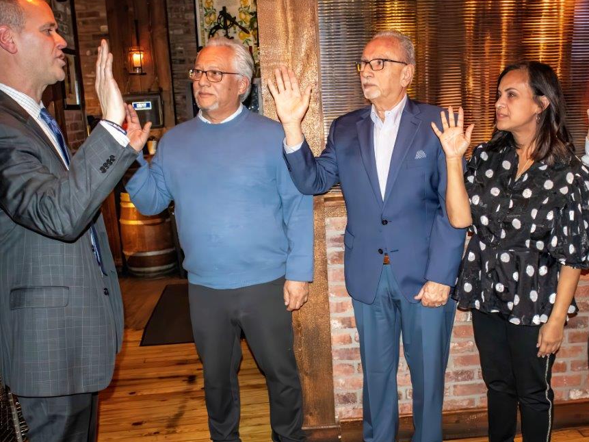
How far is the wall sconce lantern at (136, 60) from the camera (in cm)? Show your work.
Edges: (135, 46), (137, 75)
Actual size: about 32.7 cm
Apparent size = sqrt((137 - 135)^2 + (75 - 46)^2) = 29 px
Focal length: about 620 px
Distance = focal length * actual size / apparent size = 620 * 32.7 / 29 = 699.1 cm
